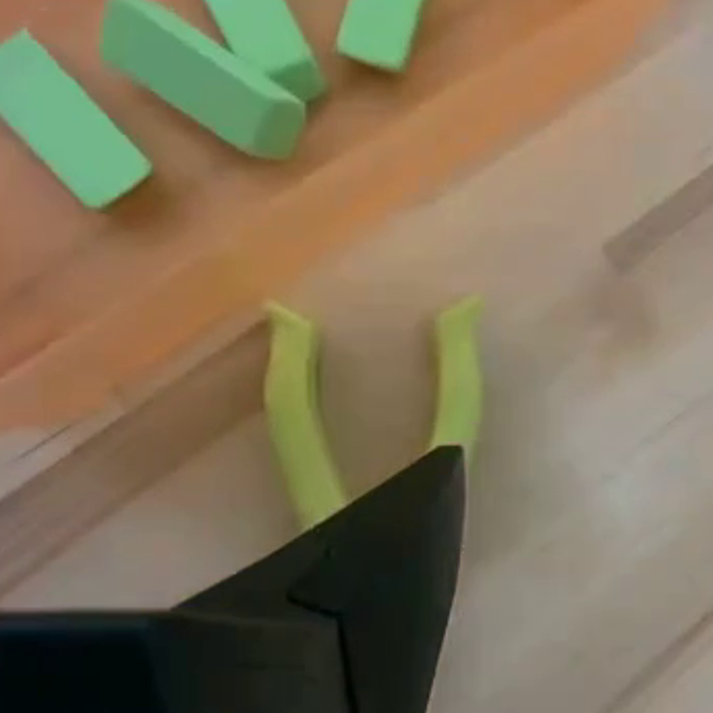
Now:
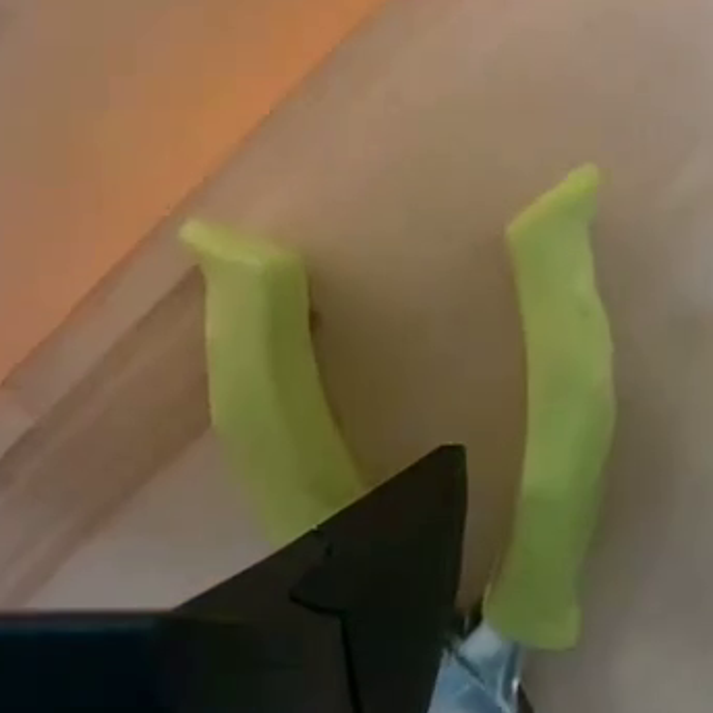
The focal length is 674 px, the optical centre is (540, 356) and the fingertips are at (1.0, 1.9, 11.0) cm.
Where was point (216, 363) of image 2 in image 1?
[273, 378]
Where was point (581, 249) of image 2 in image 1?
[471, 336]
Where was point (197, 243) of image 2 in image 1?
[274, 310]
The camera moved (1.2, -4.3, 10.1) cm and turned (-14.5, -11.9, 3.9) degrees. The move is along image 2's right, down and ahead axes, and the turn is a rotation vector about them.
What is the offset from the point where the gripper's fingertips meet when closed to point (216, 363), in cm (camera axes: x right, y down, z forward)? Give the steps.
Match in image 1: (273, 378)
Lens distortion: small
Without the rotation = (273, 378) rotated by (14.5, 11.9, -3.9) degrees = (418, 221)
Disparity in x = 418 - 216 = 202 px
Pixels from centre = 418 - 540 = -122 px
Depth = (focal length * move right - pixels from centre * move ahead) / disparity = (674 * 1.2 - (-122) * 10.1) / 202 = (808.8 - (-1232.2)) / 202 = 2041 / 202 = 10.1 cm
Right of the camera = (x - centre x) * depth / focal length = (216 - 540) * 10.1 / 674 = -4.9 cm
Down from the camera = (y - centre y) * depth / focal length = (363 - 356) * 10.1 / 674 = 0.1 cm
From the fingertips = (right, down, depth) - fingertips = (-4.9, 0.1, 10.1) - (1.0, 1.9, 11.0) = (-5.9, -1.8, -0.9) cm
If I closed now, would that point be between the fingertips? no
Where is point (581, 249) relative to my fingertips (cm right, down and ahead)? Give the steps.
Match in image 1: (471, 336)
Lens distortion: small
Without the rotation = (471, 336) rotated by (14.5, 11.9, -3.9) degrees = (605, 160)
Disparity in y = 160 - 249 = -89 px
Pixels from centre = 160 - 356 = -196 px
Depth = (focal length * move down - pixels from centre * move ahead) / disparity = (674 * (-4.3) - (-196) * 10.1) / (-89) = (-2898.2 - (-1979.6)) / (-89) = -918.6 / (-89) = 10.3 cm
Right of the camera = (x - centre x) * depth / focal length = (581 - 540) * 10.3 / 674 = 0.6 cm
Down from the camera = (y - centre y) * depth / focal length = (249 - 356) * 10.3 / 674 = -1.6 cm
From the fingertips = (right, down, depth) - fingertips = (0.6, -1.6, 10.3) - (1.0, 1.9, 11.0) = (-0.4, -3.5, -0.7) cm
If I closed now, would that point be between the fingertips? no
